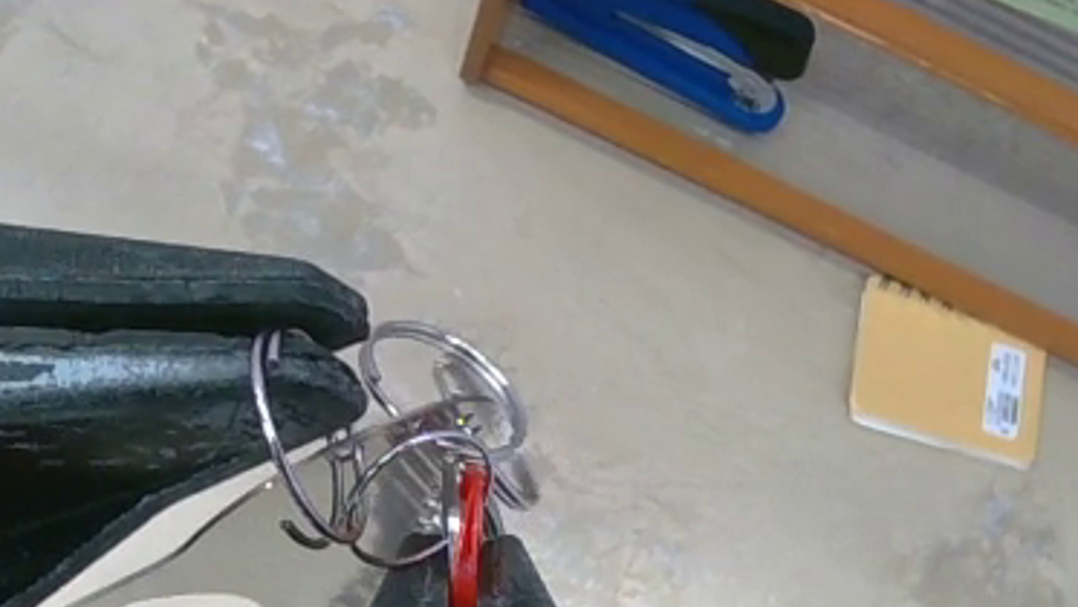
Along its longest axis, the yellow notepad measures 10.6 cm.
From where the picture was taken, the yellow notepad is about 59.2 cm away.
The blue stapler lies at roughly 58.3 cm from the camera.
